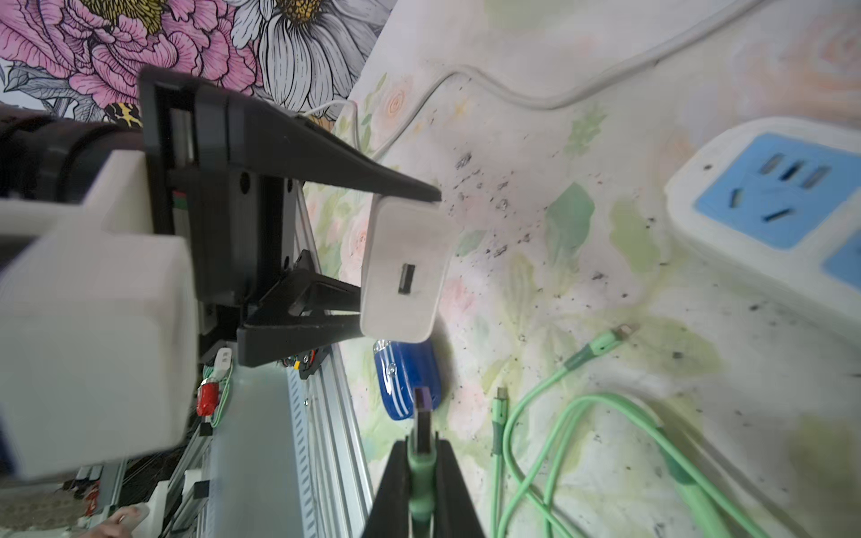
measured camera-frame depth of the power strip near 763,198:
11.6 cm
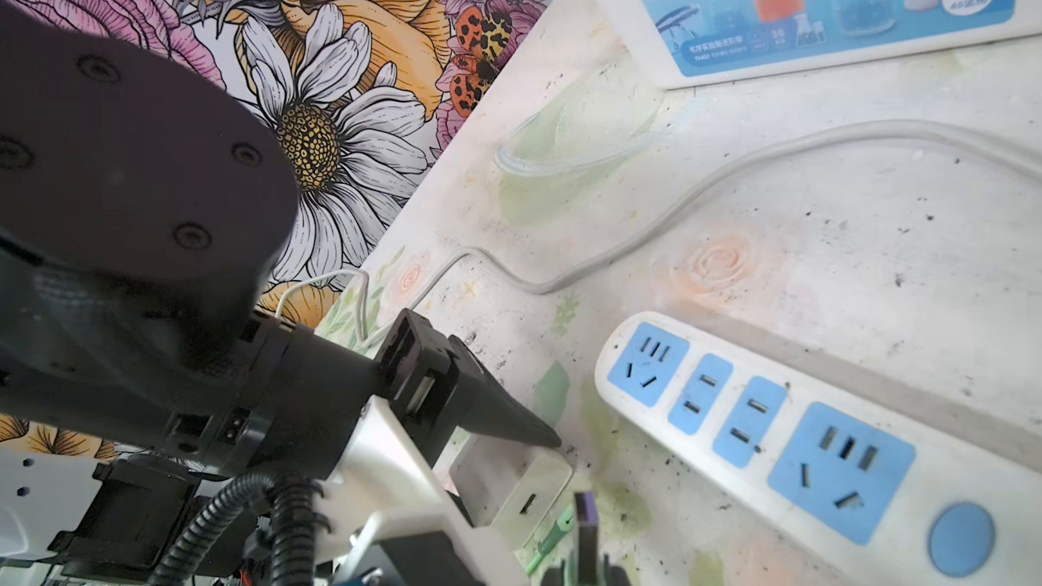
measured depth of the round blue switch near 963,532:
12.3 cm
